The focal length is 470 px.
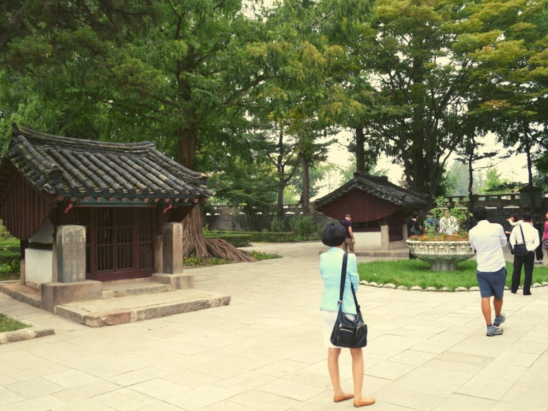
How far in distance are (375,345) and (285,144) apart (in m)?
33.1

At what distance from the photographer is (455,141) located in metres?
26.5

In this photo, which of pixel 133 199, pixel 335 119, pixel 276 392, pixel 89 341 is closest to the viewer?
pixel 276 392

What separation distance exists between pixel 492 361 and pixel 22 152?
915 centimetres

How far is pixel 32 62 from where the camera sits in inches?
356

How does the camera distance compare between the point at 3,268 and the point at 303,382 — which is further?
the point at 3,268

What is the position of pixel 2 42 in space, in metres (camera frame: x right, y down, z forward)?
(-4.97, -2.97, 8.53)

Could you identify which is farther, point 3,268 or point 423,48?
point 423,48

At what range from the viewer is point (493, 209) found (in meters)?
30.4

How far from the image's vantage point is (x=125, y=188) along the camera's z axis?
9.23 metres

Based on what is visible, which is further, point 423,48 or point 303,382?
point 423,48

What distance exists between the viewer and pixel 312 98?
57.6 feet

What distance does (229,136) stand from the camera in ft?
65.3

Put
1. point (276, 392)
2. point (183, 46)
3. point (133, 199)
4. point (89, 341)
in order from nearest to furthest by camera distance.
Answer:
point (276, 392), point (89, 341), point (133, 199), point (183, 46)

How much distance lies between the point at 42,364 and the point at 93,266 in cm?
433

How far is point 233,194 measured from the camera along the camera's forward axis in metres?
35.3

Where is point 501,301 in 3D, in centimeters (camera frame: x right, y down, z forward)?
(327, 139, 694)

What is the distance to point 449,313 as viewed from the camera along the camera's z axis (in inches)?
331

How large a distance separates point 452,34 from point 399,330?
18.6 meters

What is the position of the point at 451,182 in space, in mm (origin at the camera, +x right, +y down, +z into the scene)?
(22315, -2878, 60242)

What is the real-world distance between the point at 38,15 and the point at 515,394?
9572 mm

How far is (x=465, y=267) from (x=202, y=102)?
9424 mm

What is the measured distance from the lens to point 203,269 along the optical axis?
1620cm
